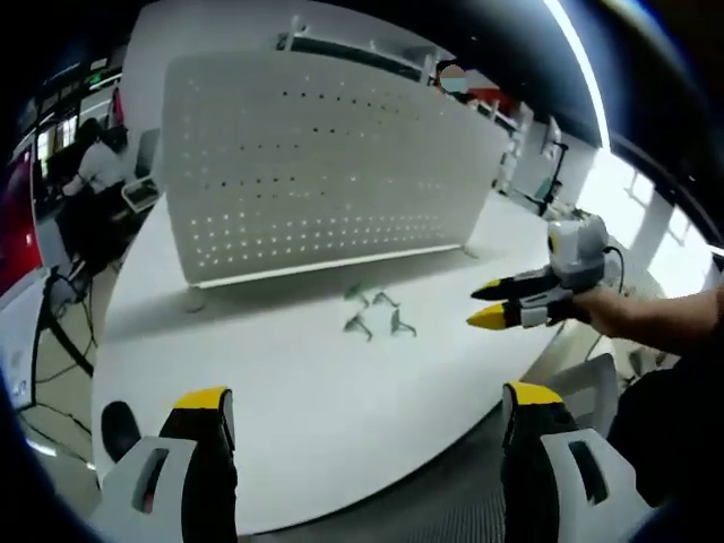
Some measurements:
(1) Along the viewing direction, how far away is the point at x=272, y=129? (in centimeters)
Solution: 26.2cm, roughly.
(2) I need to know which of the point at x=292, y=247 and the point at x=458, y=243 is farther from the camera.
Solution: I'd go with the point at x=458, y=243.
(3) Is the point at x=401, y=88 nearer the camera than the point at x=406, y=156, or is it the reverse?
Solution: The point at x=401, y=88, it seems.
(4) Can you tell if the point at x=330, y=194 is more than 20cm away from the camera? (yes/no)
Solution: Yes.
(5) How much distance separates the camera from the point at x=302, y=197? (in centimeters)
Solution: Approximately 35.4cm.
